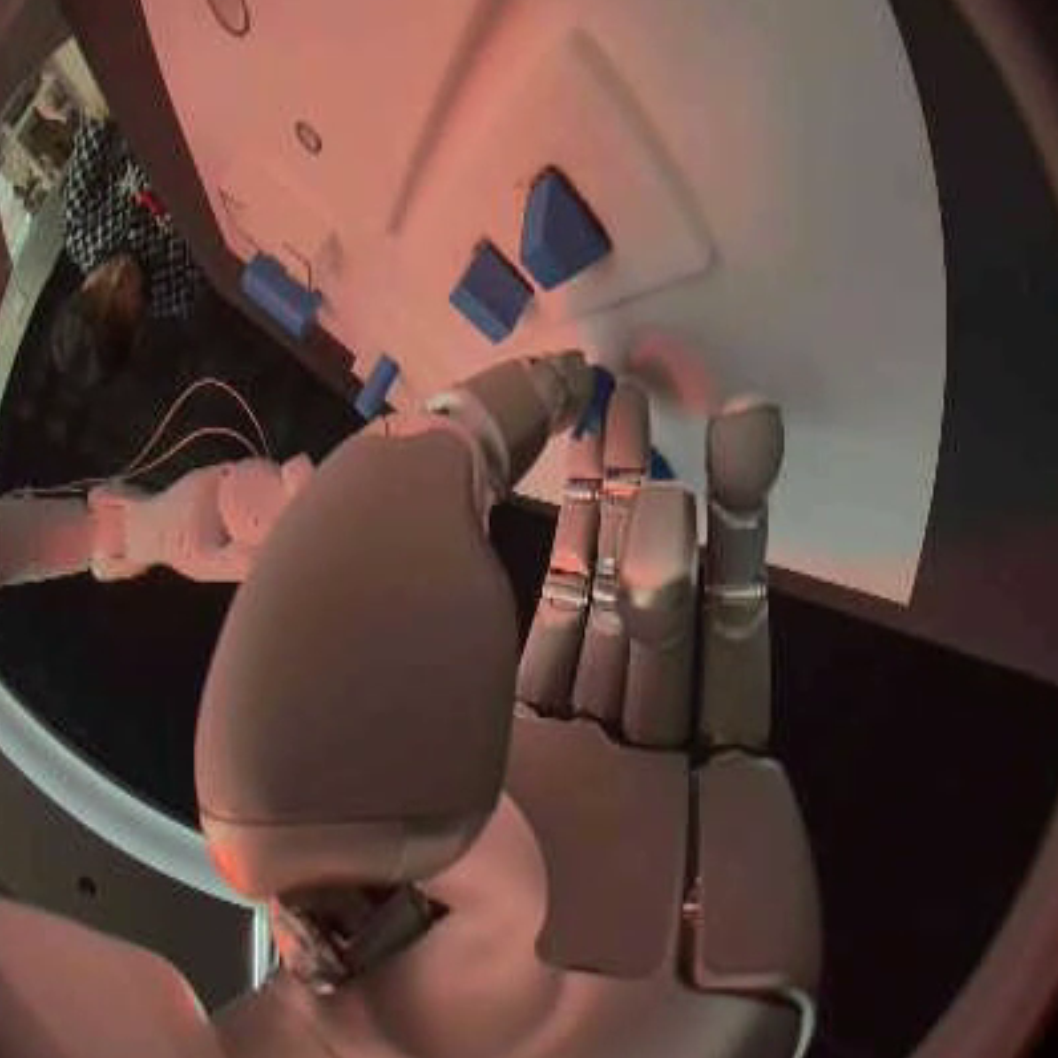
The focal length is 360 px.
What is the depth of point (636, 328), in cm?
10.8
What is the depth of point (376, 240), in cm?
14.3
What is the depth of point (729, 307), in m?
0.079
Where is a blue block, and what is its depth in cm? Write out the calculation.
Position in the image: (559, 232)
Endpoints: (529, 198), (580, 269)
Size in pixels = sqrt((580 - 529)**2 + (269 - 198)**2) = 87 px
True size ~ 2.0 cm
Distance = focal length * true size / size in pixels = 360 * 2.0 / 87 = 8.3 cm
